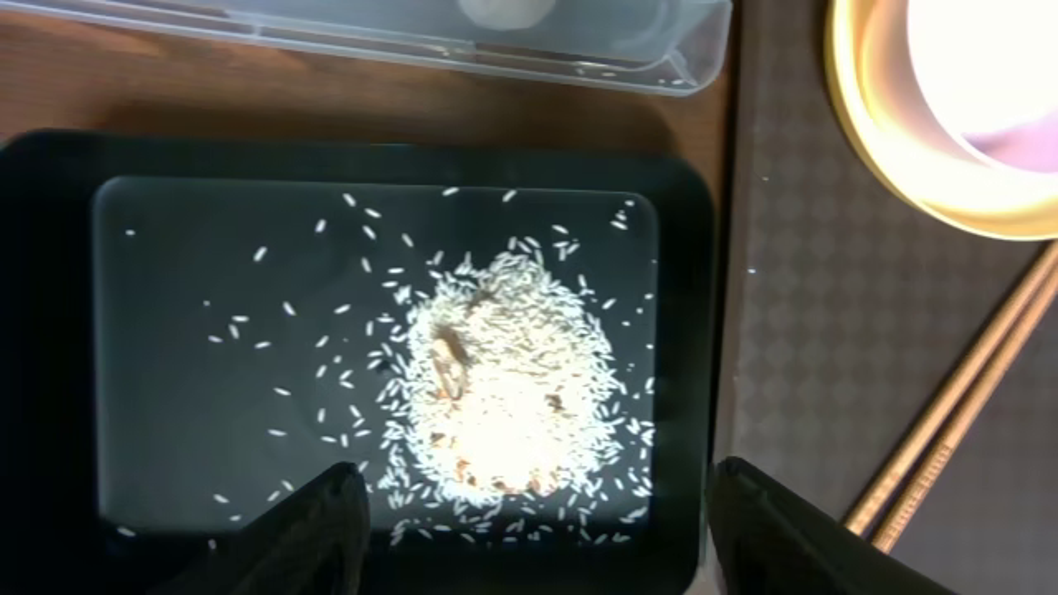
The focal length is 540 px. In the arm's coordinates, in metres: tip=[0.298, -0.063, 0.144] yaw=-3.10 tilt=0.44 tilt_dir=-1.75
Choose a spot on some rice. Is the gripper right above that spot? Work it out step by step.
Rice: at (503, 389)
Where the gripper would land: (496, 364)
Gap right in the picture: about 0.003 m
Gap up in the picture: about -0.011 m
Picture right, in the arm's axes = (cos(yaw), sin(yaw)) = (cos(-3.10), sin(-3.10)) = (-0.999, -0.042)
Picture up, in the arm's axes = (-sin(yaw), cos(yaw)) = (0.042, -0.999)
Move = gap right * picture right + gap up * picture up = 0.003 * (-0.999, -0.042) + (-0.011) * (0.042, -0.999) = (-0.003, 0.011) m
Target = tip + move = (0.298, -0.063) + (-0.003, 0.011) = (0.295, -0.052) m
Length of the move = sqrt((-0.003)^2 + 0.011^2) = 0.011 m
Lined up (within 0.02 m)? 0.011 < 0.02, so yes
